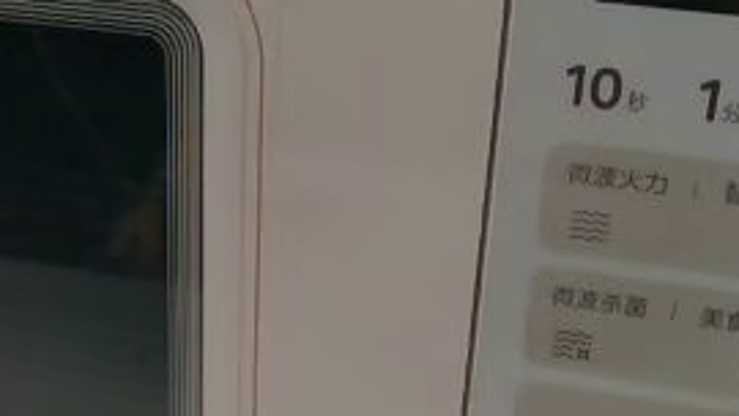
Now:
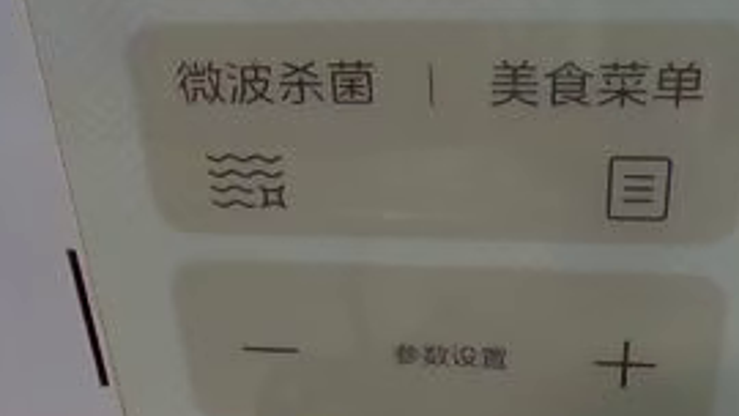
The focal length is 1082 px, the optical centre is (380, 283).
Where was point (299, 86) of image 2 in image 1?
[610, 304]
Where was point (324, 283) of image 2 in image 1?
[597, 401]
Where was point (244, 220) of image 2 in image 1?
[566, 363]
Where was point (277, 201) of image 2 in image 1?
[585, 356]
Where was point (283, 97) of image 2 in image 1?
[601, 308]
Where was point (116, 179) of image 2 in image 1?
[505, 335]
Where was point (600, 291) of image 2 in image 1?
out of view
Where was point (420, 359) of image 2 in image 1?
out of view
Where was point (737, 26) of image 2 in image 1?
out of view
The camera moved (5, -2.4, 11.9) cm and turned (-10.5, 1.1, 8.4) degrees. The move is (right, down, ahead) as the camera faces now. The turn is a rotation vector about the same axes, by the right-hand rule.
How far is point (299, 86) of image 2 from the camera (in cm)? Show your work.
Same point in image 1: (610, 304)
Lens distortion: small
With the camera's turn undone = (610, 304) rotated by (10.5, -1.1, -8.4) degrees = (578, 72)
Parallax in x = 578 - 299 = 279 px
Pixels from centre = 578 - 380 = 198 px
Depth = (focal length * move right - pixels from centre * move ahead) / parallax = (1082 * 5 - 198 * 11.9) / 279 = (5410 - 2356.2) / 279 = 3053.8 / 279 = 10.9 cm
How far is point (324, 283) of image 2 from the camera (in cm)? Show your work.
Same point in image 1: (597, 401)
Lens distortion: small
With the camera's turn undone = (597, 401) rotated by (10.5, -1.1, -8.4) degrees = (576, 171)
Parallax in x = 576 - 324 = 252 px
Pixels from centre = 576 - 380 = 196 px
Depth = (focal length * move right - pixels from centre * move ahead) / parallax = (1082 * 5 - 196 * 11.9) / 252 = (5410 - 2332.4) / 252 = 3077.6 / 252 = 12.2 cm
